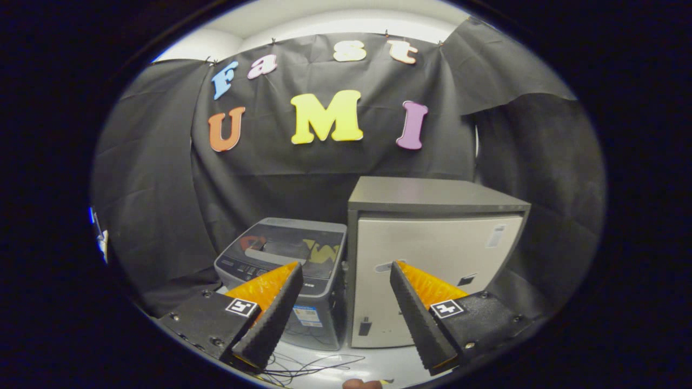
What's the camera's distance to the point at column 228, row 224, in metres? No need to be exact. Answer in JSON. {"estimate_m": 0.59}
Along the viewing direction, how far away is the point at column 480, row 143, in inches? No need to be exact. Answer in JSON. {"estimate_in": 18}
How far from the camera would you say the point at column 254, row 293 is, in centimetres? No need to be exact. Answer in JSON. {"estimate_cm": 8}
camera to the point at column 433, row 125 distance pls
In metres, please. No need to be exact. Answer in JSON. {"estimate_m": 0.46}
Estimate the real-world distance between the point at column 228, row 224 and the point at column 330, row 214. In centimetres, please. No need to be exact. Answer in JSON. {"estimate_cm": 46}
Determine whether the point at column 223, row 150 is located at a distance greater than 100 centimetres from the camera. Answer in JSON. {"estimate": false}
